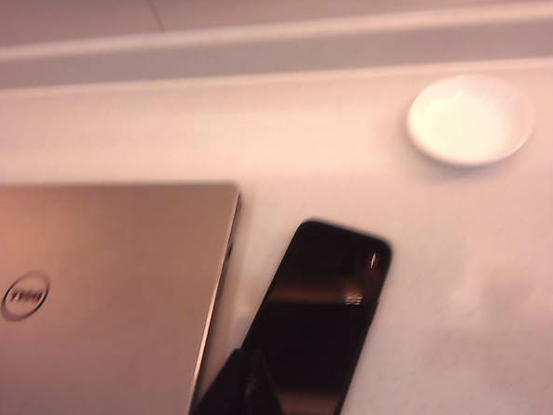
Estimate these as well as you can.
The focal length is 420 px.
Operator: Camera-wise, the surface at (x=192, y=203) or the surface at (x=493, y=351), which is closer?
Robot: the surface at (x=493, y=351)
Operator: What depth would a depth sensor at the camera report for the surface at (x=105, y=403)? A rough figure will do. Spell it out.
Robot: two hundred eighty-seven millimetres
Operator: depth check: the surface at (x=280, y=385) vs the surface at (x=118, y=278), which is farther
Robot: the surface at (x=118, y=278)
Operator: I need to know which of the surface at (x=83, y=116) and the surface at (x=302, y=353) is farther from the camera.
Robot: the surface at (x=83, y=116)
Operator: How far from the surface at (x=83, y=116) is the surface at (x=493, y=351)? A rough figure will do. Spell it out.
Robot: four hundred seventy-six millimetres
